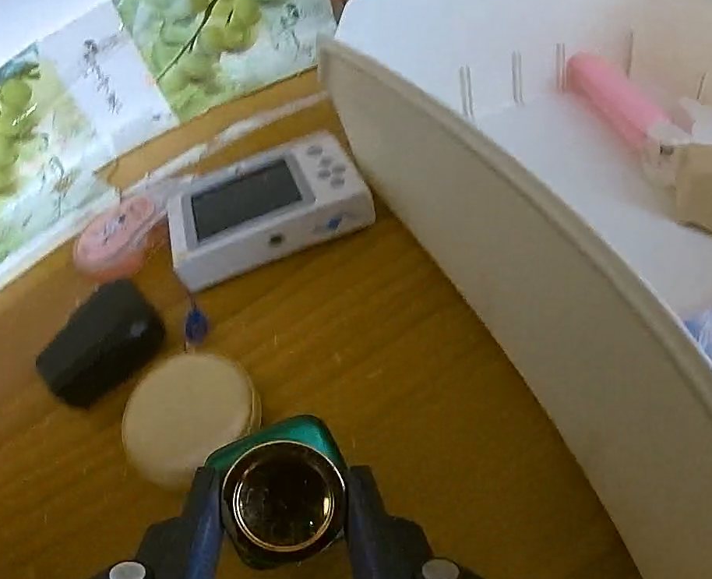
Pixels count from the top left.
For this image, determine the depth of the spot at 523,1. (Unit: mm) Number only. 215
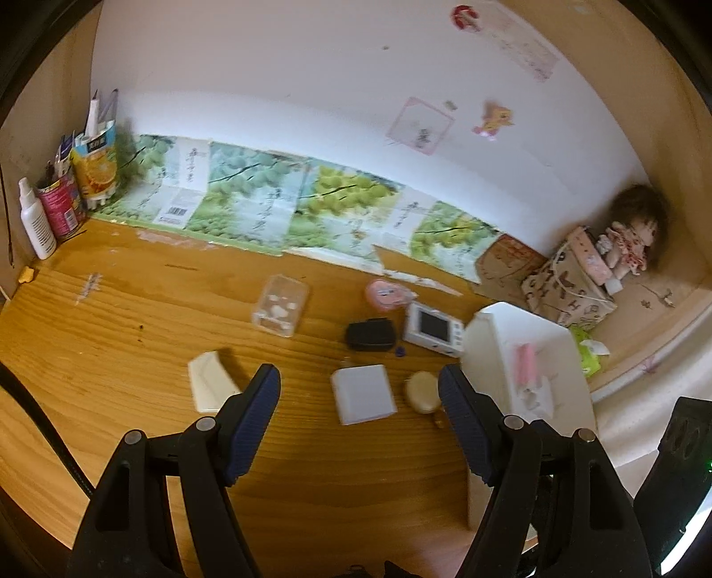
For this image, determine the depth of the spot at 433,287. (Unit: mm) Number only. 440
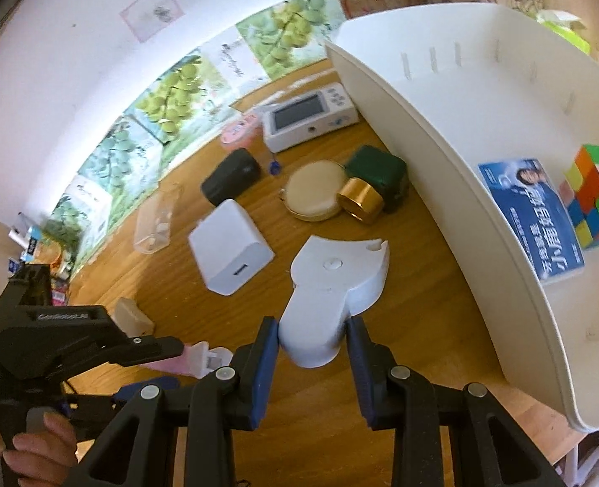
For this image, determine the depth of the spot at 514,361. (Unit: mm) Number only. 81
